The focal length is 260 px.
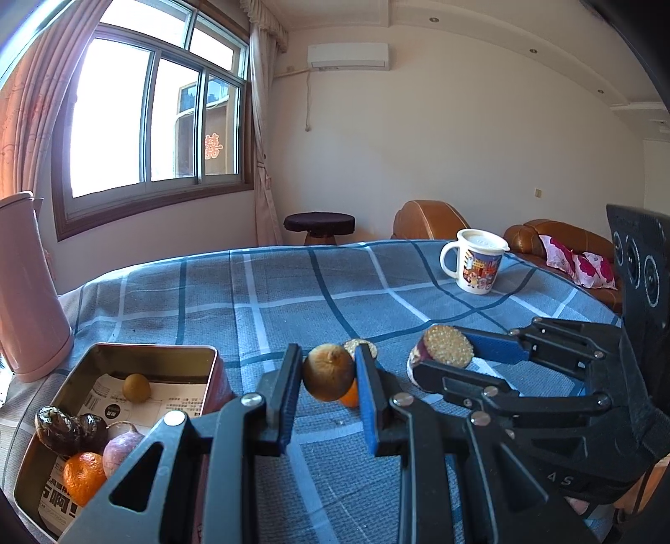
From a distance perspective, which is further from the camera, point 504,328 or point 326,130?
point 326,130

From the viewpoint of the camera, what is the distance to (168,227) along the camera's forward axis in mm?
1232

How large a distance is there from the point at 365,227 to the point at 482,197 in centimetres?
125.2

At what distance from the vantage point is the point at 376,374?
0.303ft

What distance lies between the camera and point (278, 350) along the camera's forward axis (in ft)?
0.847

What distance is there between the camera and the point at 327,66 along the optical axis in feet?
5.943

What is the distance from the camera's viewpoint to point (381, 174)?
7.279ft

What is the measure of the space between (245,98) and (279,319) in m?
2.332

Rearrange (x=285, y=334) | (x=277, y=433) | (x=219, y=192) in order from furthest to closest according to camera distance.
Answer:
(x=219, y=192), (x=285, y=334), (x=277, y=433)

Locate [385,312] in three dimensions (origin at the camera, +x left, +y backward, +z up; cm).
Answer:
(-7.9, -34.4, -3.6)

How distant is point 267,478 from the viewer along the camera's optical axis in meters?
0.132

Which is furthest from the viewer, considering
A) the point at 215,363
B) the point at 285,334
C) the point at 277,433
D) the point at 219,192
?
the point at 219,192

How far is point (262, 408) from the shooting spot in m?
0.074

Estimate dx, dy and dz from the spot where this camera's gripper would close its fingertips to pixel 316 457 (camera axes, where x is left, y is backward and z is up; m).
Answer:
(0.007, -0.019, -0.085)

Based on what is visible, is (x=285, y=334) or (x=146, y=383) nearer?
(x=146, y=383)

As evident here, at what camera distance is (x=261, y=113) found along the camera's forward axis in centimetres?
182.4

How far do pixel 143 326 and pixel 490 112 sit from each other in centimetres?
294.7

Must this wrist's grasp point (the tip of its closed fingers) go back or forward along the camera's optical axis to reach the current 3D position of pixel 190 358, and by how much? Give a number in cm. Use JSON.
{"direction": "forward", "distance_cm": 6.0}

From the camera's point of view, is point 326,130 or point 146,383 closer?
point 146,383

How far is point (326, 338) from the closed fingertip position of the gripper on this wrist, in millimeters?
161

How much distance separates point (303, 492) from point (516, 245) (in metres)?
2.607

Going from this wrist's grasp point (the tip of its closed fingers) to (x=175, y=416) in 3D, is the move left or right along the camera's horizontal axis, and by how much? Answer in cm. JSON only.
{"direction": "left", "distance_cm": 4.9}

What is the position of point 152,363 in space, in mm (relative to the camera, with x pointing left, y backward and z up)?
(161, -187, -71)

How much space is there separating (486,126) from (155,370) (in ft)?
9.409

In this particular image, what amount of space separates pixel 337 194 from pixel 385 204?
1.567 ft

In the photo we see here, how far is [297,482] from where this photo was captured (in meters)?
0.130

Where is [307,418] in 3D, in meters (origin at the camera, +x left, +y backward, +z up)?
(0.016, -0.182, -0.104)
